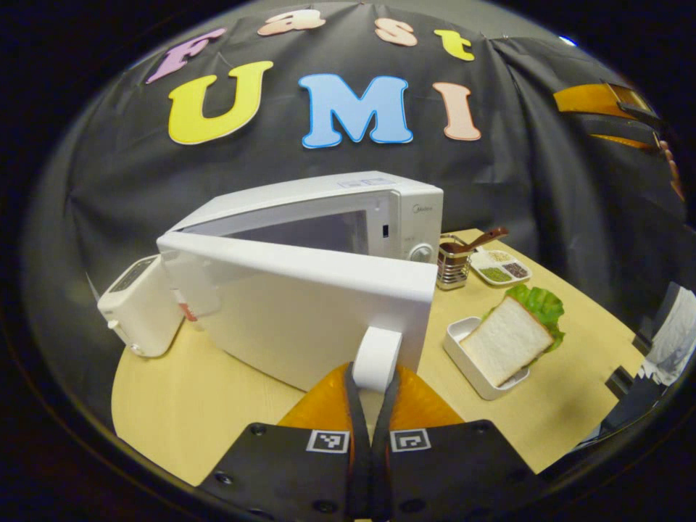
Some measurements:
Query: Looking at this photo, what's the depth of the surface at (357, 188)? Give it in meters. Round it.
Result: about 0.35 meters
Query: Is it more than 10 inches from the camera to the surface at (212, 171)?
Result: yep
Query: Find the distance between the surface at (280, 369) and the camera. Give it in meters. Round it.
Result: about 0.26 meters
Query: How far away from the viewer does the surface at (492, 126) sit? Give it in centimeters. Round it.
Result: about 64 centimeters
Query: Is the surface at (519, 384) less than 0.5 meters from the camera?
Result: yep
